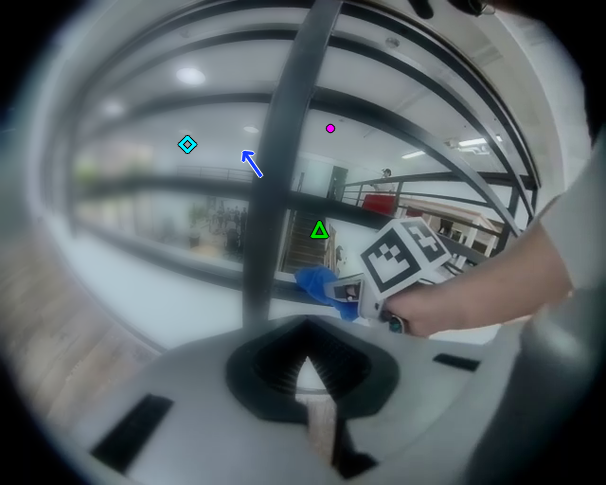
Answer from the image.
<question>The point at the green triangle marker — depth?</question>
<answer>~536 centimeters.</answer>
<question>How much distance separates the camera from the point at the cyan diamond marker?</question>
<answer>~492 centimeters.</answer>
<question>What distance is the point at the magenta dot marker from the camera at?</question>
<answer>~485 centimeters.</answer>
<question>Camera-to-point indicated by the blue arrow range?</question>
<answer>~540 centimeters.</answer>
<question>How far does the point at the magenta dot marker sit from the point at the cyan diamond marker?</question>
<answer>~675 centimeters.</answer>
